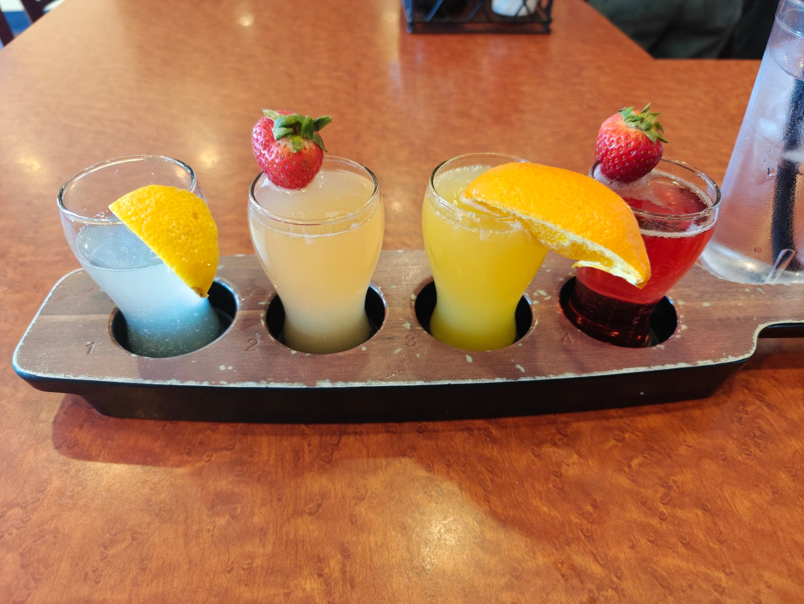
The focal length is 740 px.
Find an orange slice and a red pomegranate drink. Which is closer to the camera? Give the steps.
Orange slice: at (568, 215), depth ≈ 30.1 cm
Red pomegranate drink: at (666, 246), depth ≈ 33.7 cm
Compare the depths: 30.1 < 33.7
Answer: orange slice
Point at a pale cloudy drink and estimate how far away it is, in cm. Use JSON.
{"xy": [320, 252], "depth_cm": 33.1}
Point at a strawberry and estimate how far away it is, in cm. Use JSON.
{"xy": [288, 147], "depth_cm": 30.7}
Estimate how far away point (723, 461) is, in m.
0.33
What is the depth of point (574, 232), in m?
0.30
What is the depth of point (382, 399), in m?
0.34
